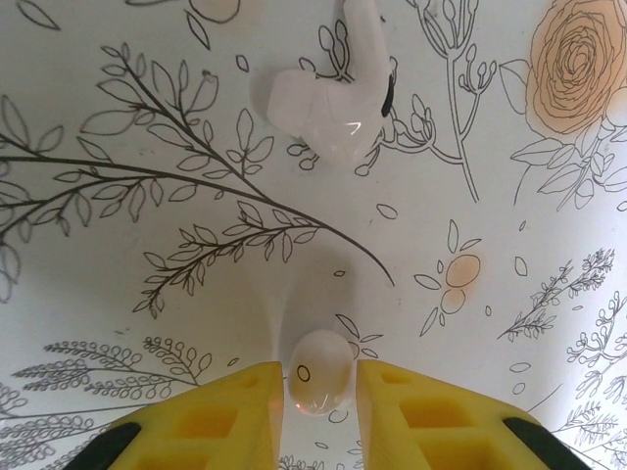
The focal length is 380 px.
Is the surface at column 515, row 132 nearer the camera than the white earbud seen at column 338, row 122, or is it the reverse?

the white earbud seen at column 338, row 122

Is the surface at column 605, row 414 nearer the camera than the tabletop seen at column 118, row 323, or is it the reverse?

the tabletop seen at column 118, row 323

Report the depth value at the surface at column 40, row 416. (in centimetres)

around 8.1 cm

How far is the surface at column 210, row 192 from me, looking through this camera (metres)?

around 0.078 m

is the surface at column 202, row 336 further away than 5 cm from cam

yes

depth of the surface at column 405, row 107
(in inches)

around 3.5 in

